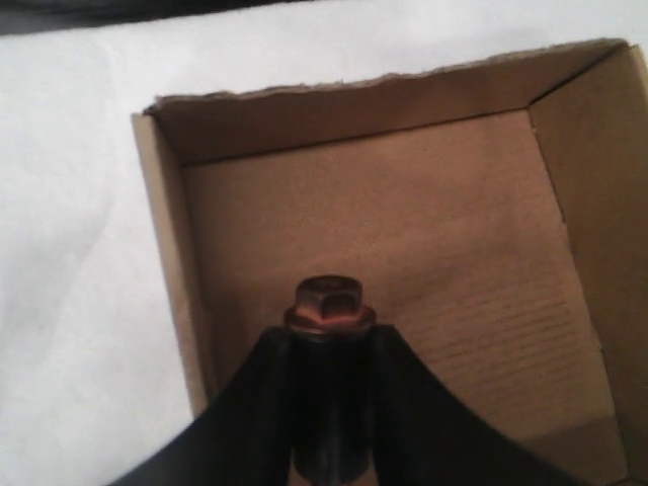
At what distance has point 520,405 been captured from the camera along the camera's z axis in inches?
7.44

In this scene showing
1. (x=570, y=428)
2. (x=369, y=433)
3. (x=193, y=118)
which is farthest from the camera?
(x=570, y=428)

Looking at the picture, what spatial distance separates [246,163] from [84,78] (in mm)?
61

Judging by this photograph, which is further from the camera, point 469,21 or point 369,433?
point 469,21

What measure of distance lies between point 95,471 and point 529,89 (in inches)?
7.63

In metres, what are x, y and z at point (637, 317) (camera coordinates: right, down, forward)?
(0.109, 0.031, 0.170)

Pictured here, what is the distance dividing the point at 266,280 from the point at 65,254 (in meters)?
0.066

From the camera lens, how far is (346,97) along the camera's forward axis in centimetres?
14.8

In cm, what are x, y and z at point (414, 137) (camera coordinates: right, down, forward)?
(3.8, -3.5, 19.5)

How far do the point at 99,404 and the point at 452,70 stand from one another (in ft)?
0.492

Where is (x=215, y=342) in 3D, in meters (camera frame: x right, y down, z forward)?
(-0.034, 0.040, 0.167)

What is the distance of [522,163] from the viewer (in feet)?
0.668

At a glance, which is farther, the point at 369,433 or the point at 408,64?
the point at 408,64

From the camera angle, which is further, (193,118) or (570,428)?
(570,428)

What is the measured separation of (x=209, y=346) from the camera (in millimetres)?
151

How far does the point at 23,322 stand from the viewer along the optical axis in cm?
15.7

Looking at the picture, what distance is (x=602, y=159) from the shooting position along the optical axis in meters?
0.171

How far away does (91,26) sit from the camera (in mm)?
176

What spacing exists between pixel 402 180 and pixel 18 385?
0.146 meters

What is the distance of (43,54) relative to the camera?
0.170 meters

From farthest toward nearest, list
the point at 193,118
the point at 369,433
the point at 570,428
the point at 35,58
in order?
the point at 570,428 → the point at 35,58 → the point at 193,118 → the point at 369,433

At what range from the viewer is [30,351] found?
0.156 meters

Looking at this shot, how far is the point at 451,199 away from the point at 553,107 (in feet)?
0.164
